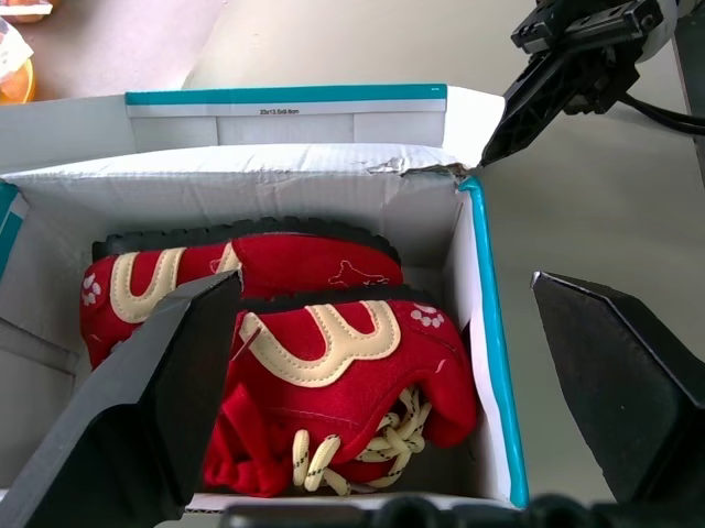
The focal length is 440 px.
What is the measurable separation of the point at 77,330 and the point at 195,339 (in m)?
0.203

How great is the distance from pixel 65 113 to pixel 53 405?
155 mm

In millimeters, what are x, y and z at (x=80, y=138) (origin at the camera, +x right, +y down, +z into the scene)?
(-154, -72, 245)

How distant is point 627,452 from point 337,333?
11.4 centimetres

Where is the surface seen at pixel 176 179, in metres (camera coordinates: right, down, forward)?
(-0.077, -0.038, 0.192)

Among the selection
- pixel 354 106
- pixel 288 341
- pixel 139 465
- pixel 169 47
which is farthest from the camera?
pixel 169 47

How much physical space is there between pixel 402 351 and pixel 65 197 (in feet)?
0.553

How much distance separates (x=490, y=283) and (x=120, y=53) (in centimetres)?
37.3

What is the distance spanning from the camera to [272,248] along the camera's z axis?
7.54 inches

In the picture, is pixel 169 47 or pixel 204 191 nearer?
pixel 204 191

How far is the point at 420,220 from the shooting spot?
0.210 meters

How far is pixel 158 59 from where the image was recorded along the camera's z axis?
362 millimetres

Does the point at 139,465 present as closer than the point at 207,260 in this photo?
Yes

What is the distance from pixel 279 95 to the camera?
0.285m

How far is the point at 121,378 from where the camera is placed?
0.200 feet

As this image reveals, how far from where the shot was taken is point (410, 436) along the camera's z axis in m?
0.173

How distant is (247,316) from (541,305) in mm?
114

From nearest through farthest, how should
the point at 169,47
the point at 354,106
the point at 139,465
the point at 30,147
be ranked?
the point at 139,465 < the point at 30,147 < the point at 354,106 < the point at 169,47

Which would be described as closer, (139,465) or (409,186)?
(139,465)

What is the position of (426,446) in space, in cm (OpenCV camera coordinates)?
(3.6, 8.7, 20.9)

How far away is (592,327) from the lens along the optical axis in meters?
0.079

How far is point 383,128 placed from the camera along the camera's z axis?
0.970 feet

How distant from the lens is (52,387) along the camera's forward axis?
217 mm
